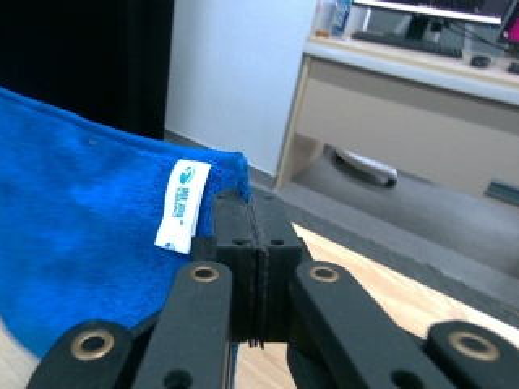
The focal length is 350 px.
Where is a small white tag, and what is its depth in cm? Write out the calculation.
Position in the image: (187, 177)
Opposite edges: (171, 249), (192, 161)
Apparent size = √((192 − 171)² + (249 − 161)²) = 90 px
Real size ≈ 3.6 cm
Depth = focal length × real size ÷ apparent size = 350 × 3.6 ÷ 90 = 14.0 cm
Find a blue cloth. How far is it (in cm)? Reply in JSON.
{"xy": [54, 180], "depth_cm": 17.7}
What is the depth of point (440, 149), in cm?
130.8
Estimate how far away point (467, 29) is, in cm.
149.5
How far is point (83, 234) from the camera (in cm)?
17.2
